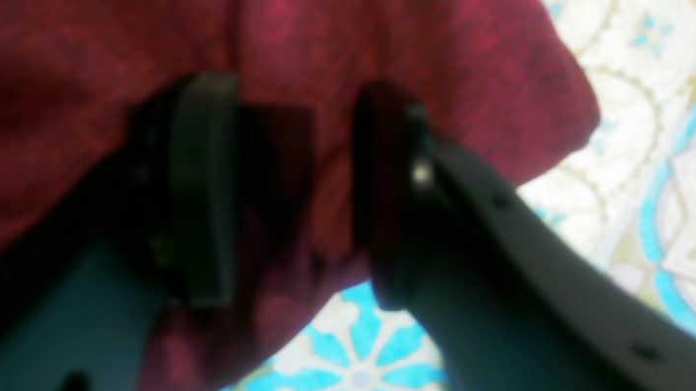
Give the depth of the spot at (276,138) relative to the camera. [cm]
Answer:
about 11.5 cm
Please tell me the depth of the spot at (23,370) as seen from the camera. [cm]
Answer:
about 5.7 cm
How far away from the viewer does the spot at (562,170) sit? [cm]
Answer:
about 15.5 cm
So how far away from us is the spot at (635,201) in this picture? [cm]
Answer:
about 15.9 cm
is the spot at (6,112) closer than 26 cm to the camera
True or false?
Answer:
true
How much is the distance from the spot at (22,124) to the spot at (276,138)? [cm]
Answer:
about 5.4 cm
